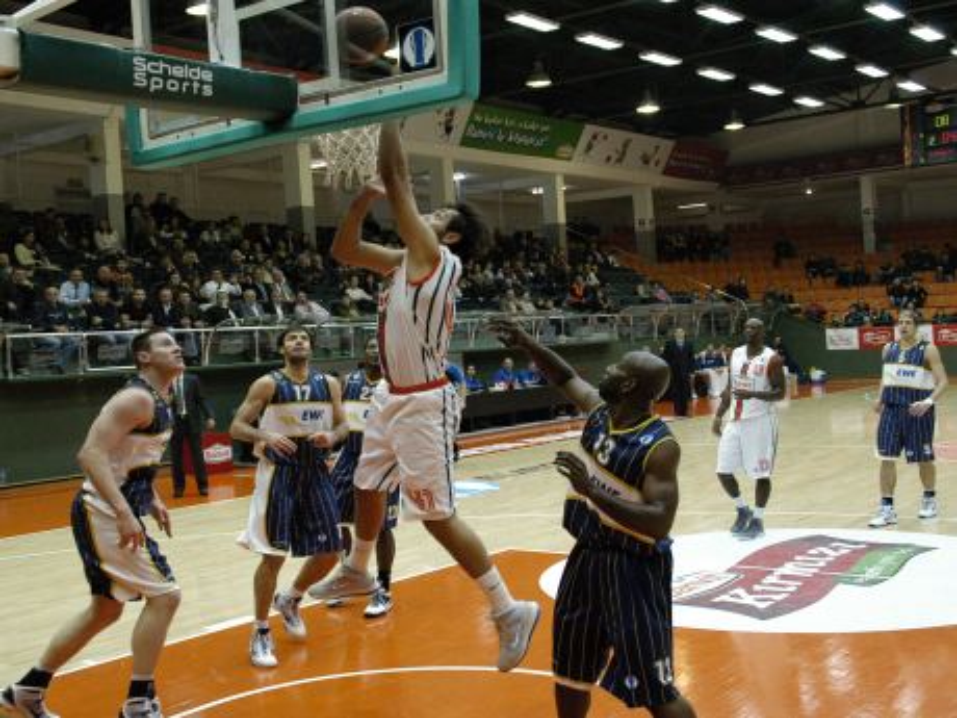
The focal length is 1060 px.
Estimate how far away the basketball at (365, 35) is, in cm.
522.7
